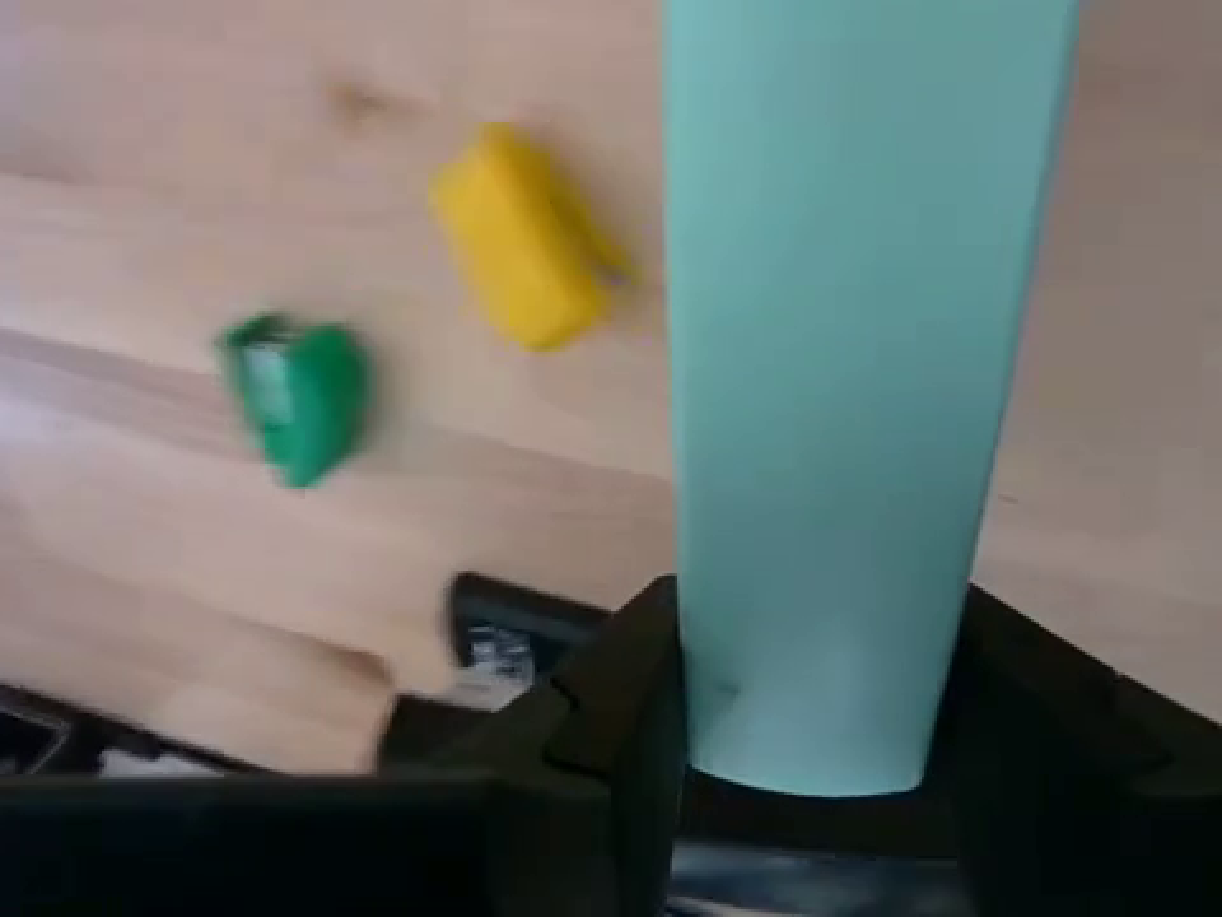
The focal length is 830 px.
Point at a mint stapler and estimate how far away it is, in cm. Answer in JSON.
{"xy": [854, 380], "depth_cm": 6.6}
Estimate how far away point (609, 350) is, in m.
0.176
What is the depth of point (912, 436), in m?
0.068
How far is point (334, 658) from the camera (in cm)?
27.9
